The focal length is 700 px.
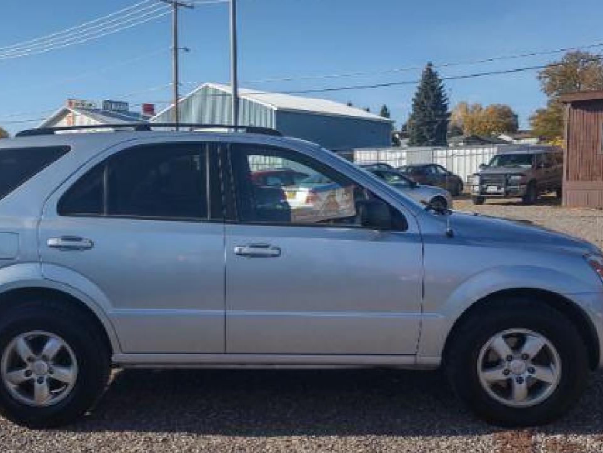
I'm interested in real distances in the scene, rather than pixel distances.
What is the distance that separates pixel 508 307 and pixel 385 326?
76cm

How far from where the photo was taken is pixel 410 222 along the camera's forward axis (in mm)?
4367

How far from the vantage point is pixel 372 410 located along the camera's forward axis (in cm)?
465

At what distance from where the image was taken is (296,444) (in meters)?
4.10

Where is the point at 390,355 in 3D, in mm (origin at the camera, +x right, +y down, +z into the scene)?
(551, 795, 4376)

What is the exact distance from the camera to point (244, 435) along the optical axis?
423cm

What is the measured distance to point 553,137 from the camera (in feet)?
202

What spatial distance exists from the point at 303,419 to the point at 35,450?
5.36 feet

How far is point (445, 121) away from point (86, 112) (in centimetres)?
3975

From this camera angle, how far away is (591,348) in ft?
14.7

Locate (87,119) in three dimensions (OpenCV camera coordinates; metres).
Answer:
(-12.55, -6.29, 40.88)

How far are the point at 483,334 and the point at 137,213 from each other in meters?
2.25

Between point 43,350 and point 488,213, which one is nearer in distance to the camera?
point 43,350

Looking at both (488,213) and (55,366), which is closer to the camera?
(55,366)

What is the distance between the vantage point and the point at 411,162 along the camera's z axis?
1600 inches

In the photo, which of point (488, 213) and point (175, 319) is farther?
point (488, 213)

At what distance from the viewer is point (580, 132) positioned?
22104 mm

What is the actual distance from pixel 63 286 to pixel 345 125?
44846 mm

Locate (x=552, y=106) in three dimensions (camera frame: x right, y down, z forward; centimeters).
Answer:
(2103, -1005, 6049)

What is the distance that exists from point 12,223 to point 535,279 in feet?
10.6

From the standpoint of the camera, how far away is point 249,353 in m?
4.35
